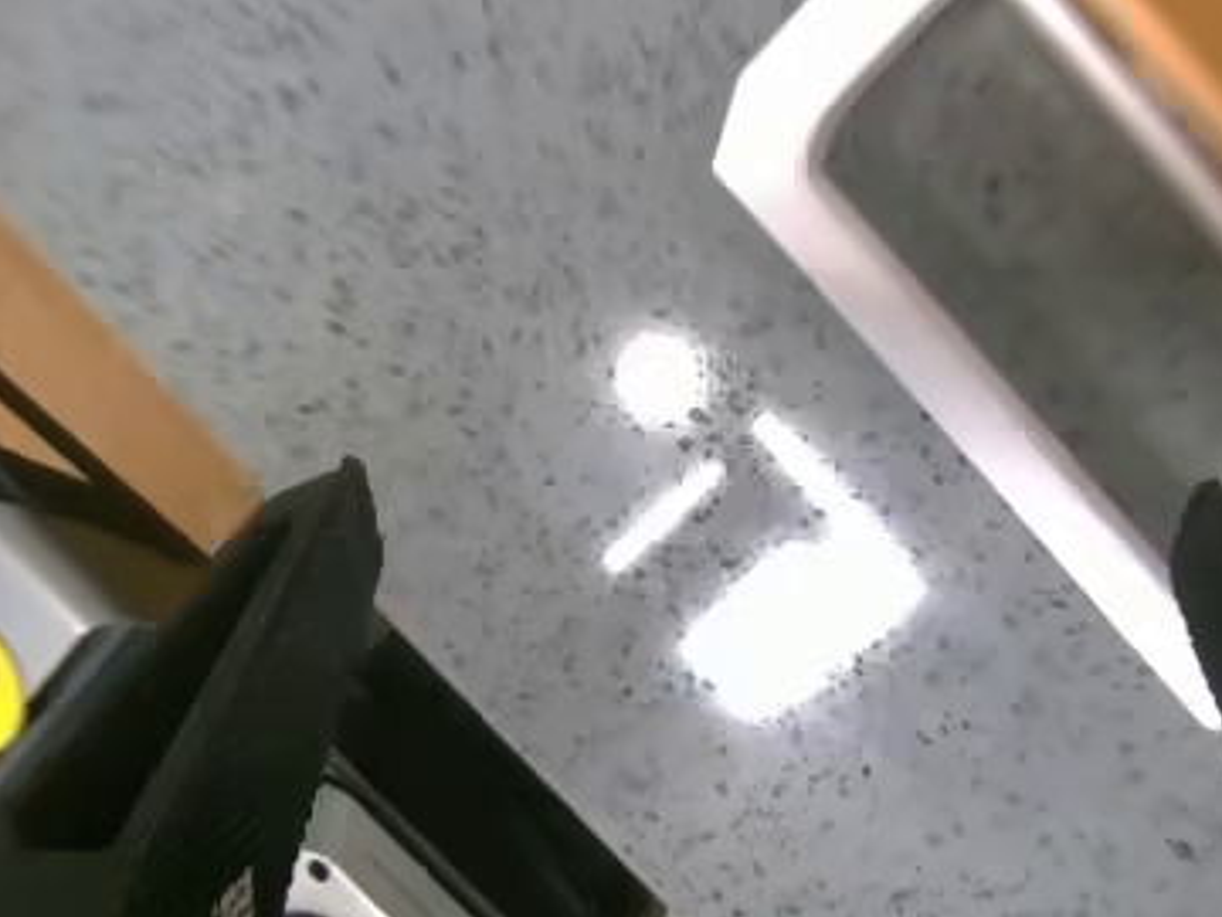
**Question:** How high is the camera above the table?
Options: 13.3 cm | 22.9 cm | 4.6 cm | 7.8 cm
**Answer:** 22.9 cm

